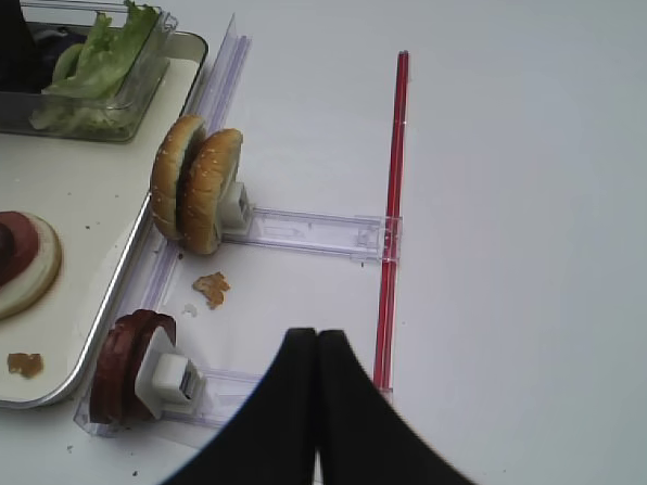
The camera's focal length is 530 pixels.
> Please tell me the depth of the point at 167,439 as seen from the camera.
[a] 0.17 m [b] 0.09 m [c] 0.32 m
c
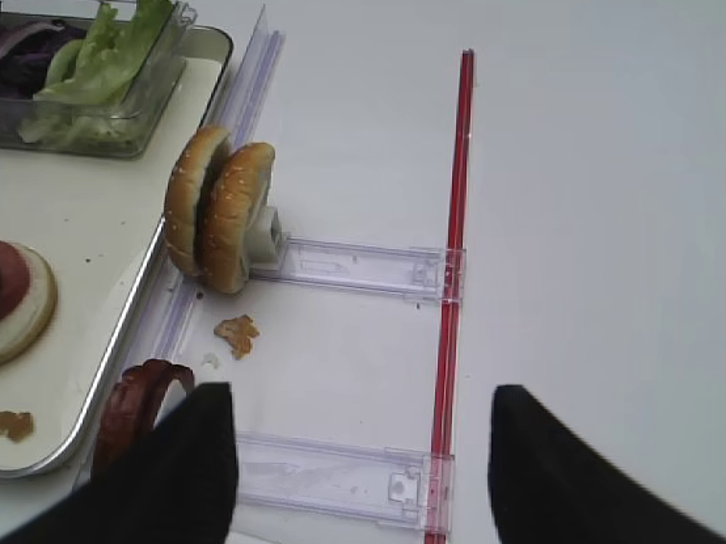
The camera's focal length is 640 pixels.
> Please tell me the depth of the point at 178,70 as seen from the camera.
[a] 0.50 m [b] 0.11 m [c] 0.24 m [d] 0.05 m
a
